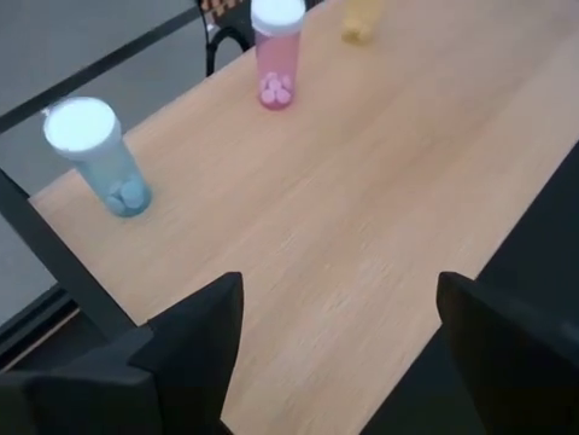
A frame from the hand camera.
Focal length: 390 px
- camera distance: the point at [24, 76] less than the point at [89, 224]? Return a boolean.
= false
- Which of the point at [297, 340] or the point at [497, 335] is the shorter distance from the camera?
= point at [497, 335]
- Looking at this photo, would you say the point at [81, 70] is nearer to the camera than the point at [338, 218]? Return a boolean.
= false
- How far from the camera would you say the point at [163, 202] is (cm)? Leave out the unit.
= 20.8
